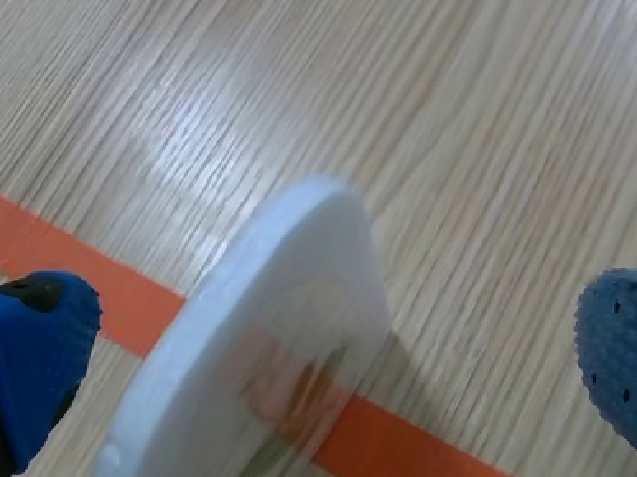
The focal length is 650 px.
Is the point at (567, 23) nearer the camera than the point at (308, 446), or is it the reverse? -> point at (308, 446)
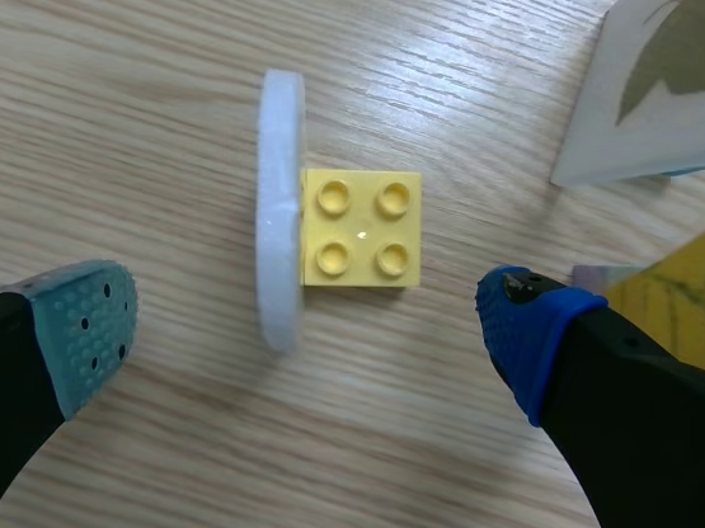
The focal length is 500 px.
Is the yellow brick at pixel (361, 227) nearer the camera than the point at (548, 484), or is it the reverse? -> yellow brick at pixel (361, 227)
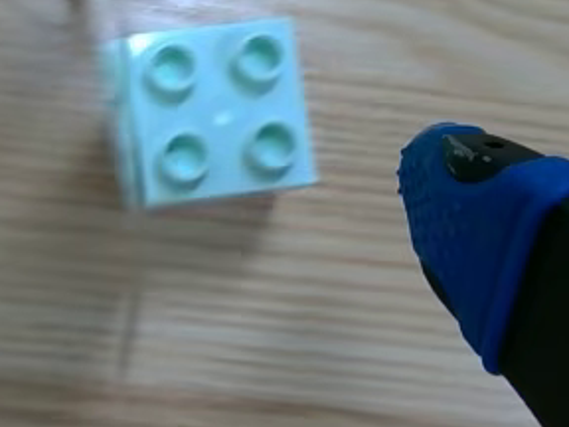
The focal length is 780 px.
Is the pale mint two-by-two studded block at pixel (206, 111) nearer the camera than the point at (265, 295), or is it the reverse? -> pale mint two-by-two studded block at pixel (206, 111)
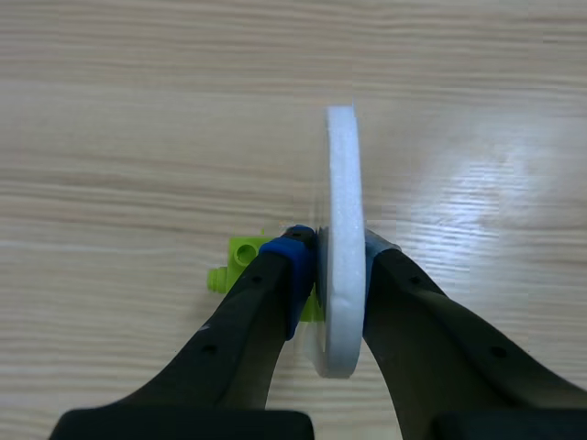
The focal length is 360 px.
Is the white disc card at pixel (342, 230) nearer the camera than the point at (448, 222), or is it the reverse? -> white disc card at pixel (342, 230)
